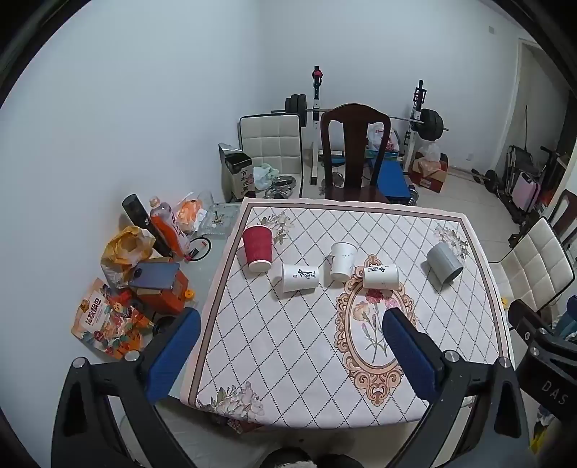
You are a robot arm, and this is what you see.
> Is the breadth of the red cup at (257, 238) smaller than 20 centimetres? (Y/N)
Y
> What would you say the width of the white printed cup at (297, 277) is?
around 5.9 centimetres
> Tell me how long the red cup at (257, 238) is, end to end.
around 12.9 centimetres
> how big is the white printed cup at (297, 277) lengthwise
around 9.2 centimetres
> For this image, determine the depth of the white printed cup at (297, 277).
around 52.9 centimetres
